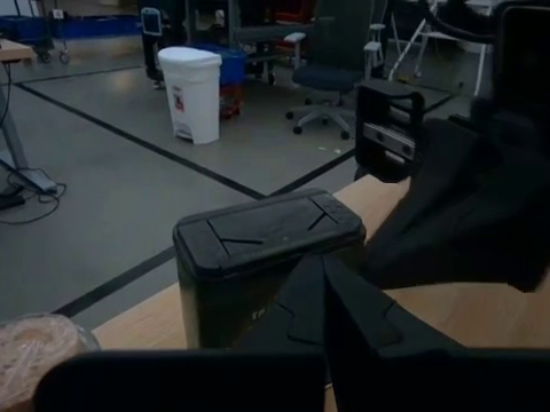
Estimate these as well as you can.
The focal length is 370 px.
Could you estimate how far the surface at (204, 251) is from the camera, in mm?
Around 109 millimetres.
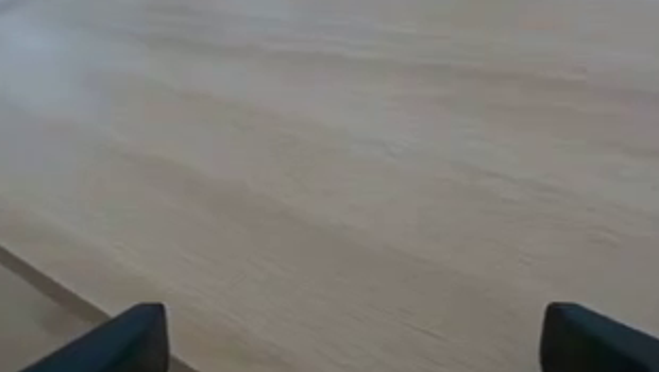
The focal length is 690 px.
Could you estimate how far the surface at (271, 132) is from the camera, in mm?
Around 210 millimetres.
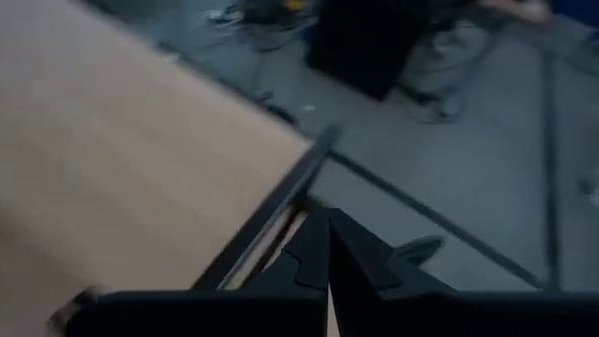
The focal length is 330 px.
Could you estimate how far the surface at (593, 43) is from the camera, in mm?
Around 3662 millimetres.
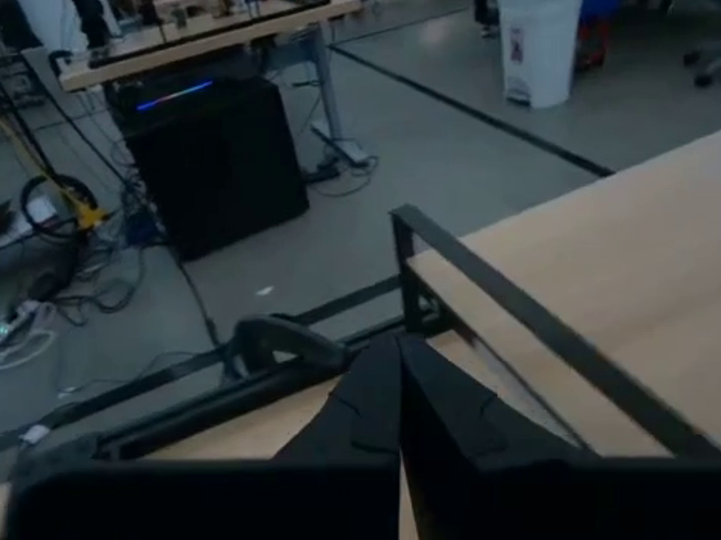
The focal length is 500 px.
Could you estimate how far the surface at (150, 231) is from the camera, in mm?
Around 2150 millimetres.
